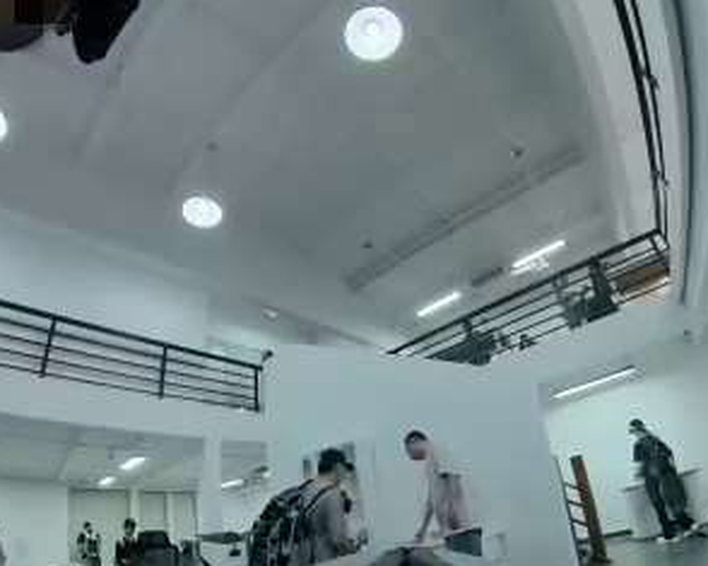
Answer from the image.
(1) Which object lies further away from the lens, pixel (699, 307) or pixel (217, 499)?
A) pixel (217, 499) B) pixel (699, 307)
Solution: A)
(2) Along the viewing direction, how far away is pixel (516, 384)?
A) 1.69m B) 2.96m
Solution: B)
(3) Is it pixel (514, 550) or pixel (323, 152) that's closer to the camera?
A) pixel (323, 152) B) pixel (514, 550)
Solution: B)
